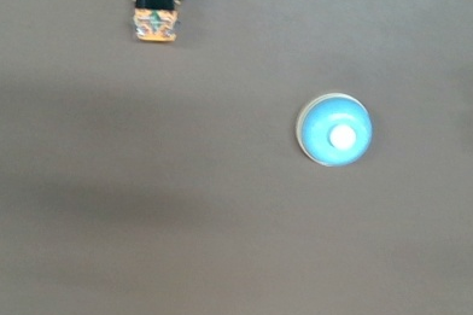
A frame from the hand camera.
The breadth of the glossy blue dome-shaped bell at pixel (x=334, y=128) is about 2.4 inches.
